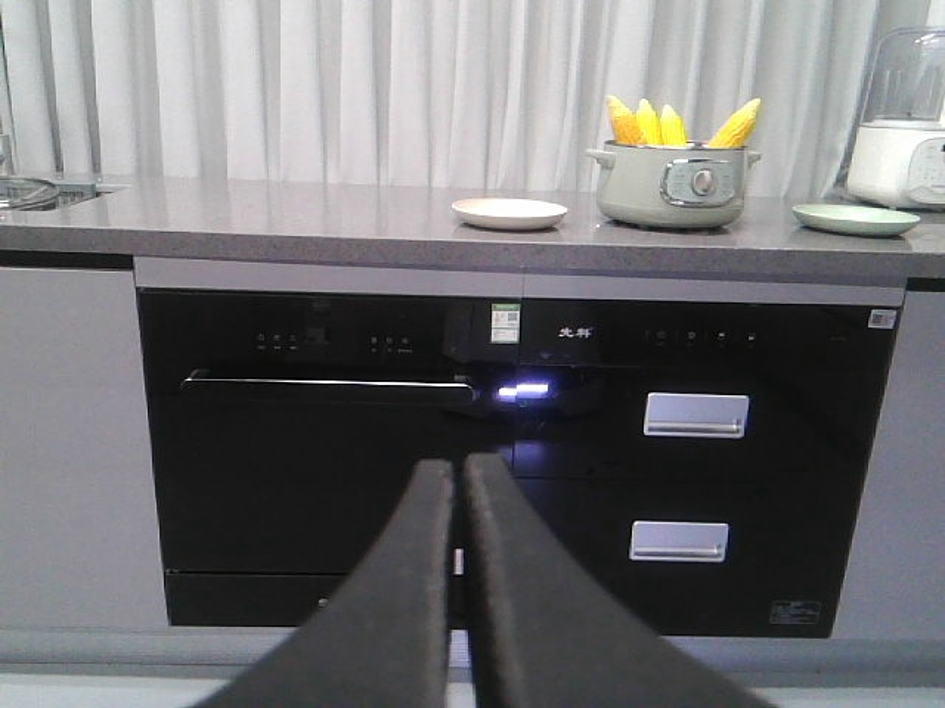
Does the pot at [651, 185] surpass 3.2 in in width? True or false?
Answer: true
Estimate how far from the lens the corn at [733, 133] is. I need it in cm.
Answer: roughly 127.6 cm
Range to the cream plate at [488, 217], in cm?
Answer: roughly 116.6 cm
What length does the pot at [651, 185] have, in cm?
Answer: roughly 23.7 cm
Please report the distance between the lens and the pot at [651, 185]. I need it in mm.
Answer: roughly 1195 mm
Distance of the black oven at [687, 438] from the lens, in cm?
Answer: roughly 116.5 cm
